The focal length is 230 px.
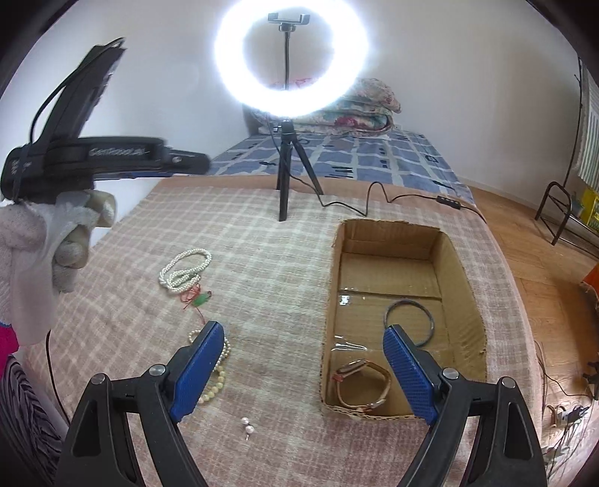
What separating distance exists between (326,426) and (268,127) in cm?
123.5

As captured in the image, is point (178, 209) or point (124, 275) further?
point (178, 209)

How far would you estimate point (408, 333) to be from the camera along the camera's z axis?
0.26 m

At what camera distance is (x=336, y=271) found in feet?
0.94

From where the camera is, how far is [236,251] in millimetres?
389

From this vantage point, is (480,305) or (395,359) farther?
(480,305)

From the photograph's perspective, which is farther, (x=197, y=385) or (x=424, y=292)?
(x=424, y=292)

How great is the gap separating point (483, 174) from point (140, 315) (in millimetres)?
2019

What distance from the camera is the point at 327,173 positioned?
2.173 feet

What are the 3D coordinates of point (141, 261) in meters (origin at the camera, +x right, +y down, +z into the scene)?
(-0.319, 0.001, 0.382)

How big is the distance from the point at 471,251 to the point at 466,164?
4.700ft

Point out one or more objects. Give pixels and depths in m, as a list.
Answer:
- cardboard box (460,270): 0.250 m
- checked blanket (261,239): 0.409 m

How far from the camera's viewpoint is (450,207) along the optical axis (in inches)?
18.85

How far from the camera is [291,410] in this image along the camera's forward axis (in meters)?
0.20

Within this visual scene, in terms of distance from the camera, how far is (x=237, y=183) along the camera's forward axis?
1.945 feet

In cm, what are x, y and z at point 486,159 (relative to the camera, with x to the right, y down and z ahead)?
(136.0, -74.4, 115.5)

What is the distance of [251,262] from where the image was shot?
0.37 m

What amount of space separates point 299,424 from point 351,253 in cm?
25.7
